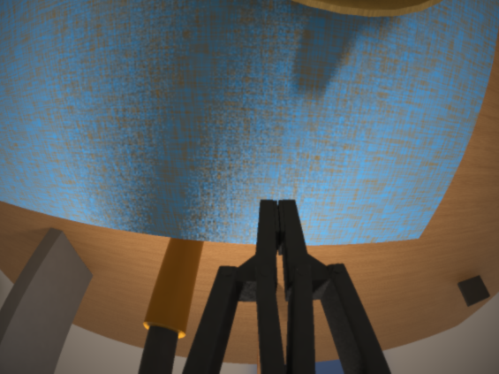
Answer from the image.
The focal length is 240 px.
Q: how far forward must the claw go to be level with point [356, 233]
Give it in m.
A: 0.057 m ahead.
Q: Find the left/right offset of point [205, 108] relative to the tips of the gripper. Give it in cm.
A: 4.8 cm left, approximately.
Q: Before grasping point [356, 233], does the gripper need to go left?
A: no
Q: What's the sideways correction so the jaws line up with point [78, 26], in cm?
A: Looks like 14.5 cm left.
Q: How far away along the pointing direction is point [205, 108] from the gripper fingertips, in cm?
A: Approximately 6.0 cm.
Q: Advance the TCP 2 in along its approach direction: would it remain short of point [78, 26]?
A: yes
